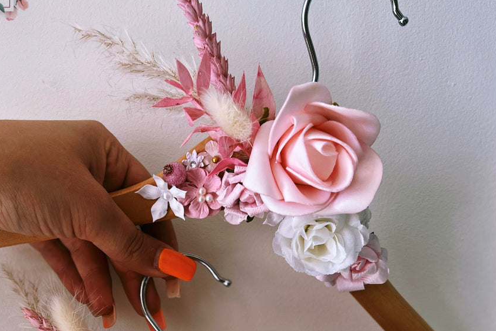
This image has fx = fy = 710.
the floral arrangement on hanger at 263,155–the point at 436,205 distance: 15 cm
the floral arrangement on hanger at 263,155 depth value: 31 cm
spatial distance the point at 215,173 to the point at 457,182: 17 cm
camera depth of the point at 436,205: 42 cm
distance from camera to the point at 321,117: 32 cm
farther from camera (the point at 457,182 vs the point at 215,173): the point at 457,182
